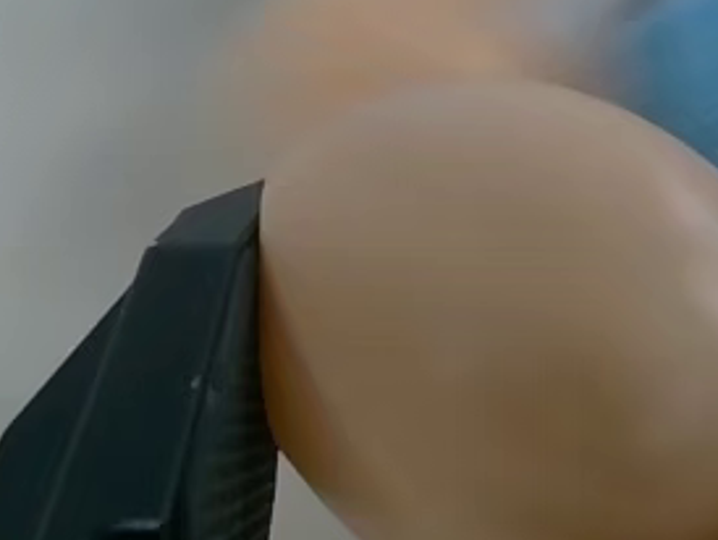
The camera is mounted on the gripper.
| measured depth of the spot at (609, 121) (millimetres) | 78 |
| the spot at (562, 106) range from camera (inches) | 3.1 |
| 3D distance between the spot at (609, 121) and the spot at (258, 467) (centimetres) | 3.7 |
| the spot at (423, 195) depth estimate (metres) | 0.075 |
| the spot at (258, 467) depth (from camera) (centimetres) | 8.0 |
